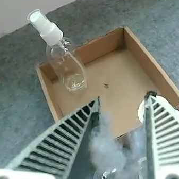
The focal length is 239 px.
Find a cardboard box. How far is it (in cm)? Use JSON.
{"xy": [119, 80], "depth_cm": 36.3}
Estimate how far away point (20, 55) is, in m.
0.426
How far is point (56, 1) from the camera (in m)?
0.473
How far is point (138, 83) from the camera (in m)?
0.355
